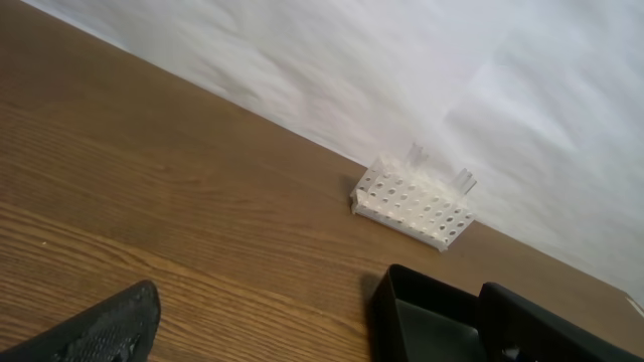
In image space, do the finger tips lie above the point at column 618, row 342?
Yes
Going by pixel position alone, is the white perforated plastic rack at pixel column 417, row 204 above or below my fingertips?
Above
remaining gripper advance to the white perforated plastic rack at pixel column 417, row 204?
About 0.373 m
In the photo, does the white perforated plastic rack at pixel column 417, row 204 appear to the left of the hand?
No
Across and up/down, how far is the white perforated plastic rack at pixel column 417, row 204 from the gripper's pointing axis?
Right by 0.134 m, down by 0.183 m
